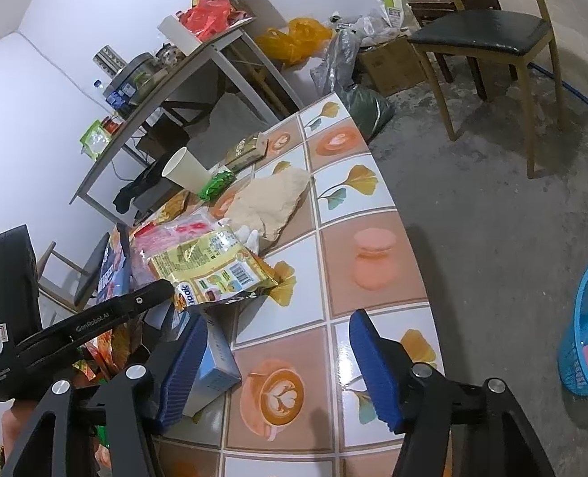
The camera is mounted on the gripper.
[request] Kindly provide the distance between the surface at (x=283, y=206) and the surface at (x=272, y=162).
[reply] roughly 0.136 m
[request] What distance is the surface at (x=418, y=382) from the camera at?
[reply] roughly 0.068 m
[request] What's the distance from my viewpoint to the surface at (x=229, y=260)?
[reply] roughly 0.264 m
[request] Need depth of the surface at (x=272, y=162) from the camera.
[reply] roughly 0.427 m
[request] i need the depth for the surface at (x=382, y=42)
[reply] roughly 1.075 m
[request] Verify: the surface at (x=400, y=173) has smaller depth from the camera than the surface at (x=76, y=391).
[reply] no
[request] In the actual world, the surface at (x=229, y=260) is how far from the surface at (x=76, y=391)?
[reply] roughly 0.210 m
